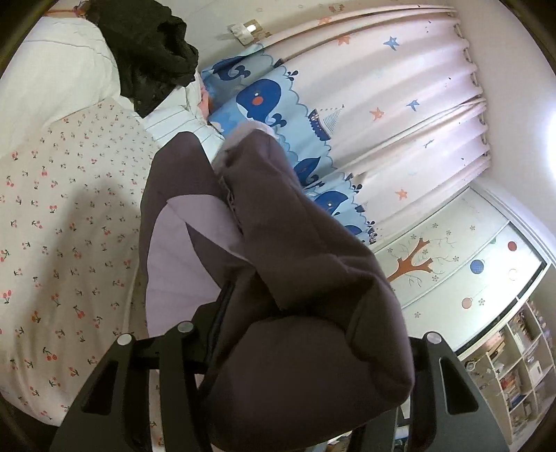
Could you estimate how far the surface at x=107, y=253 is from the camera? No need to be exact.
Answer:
25 cm
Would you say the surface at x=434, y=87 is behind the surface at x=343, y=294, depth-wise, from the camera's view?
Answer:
yes
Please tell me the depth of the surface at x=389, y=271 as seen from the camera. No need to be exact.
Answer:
174 cm
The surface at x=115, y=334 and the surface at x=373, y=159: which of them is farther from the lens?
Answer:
the surface at x=373, y=159
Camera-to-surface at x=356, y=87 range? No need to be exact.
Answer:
94 cm
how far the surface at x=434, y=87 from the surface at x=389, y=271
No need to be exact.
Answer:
159 cm
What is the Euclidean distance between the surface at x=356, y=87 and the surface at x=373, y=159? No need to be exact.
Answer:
45 cm
